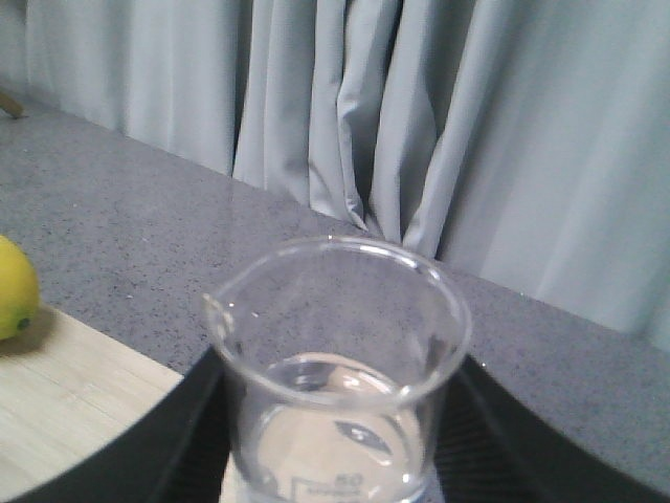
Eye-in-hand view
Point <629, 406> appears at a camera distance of 418 mm.
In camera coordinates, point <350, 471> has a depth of 97 mm.
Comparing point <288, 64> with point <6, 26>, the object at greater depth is point <6, 26>.
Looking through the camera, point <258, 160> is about 652 mm away.
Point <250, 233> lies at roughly 555 mm from the camera.
